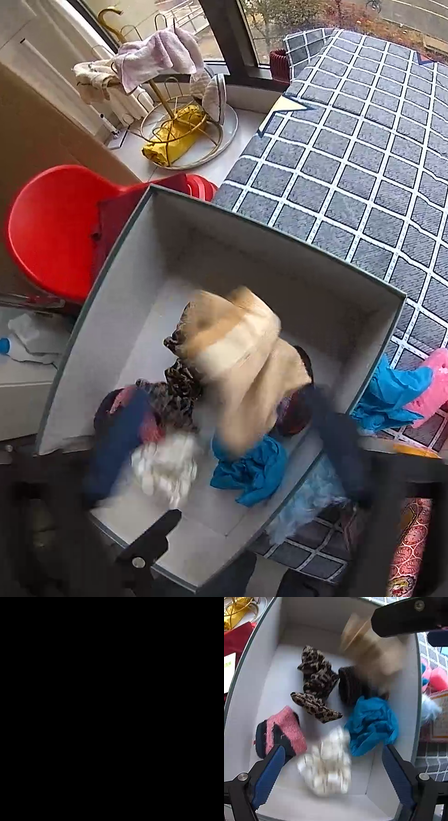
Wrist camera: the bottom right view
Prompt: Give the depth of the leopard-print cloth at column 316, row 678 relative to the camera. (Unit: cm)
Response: approx. 17.3 cm

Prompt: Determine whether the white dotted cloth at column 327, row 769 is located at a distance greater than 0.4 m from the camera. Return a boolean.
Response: false

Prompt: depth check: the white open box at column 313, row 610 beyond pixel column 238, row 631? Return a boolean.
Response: false

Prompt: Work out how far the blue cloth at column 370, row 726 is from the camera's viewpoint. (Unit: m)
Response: approx. 0.184 m

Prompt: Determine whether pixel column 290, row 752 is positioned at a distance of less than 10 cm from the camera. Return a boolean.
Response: false

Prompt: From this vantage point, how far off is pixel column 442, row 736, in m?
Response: approx. 0.172 m

